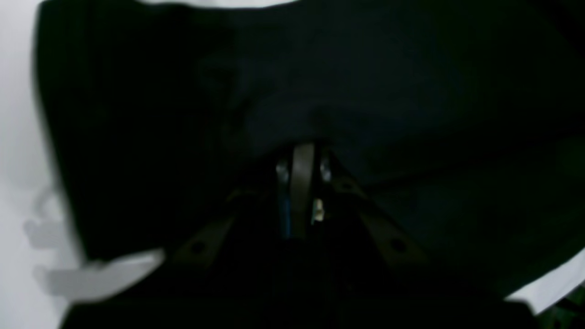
**Depth to the spot at pixel 11,145, please.**
around 10 cm

**What depth would a depth sensor at the camera report for the spot at pixel 23,142?**
around 10 cm

**camera to the spot at pixel 13,109 distance pls**
around 10 cm

**How far does the camera sit from the spot at pixel 12,270?**
around 12 cm

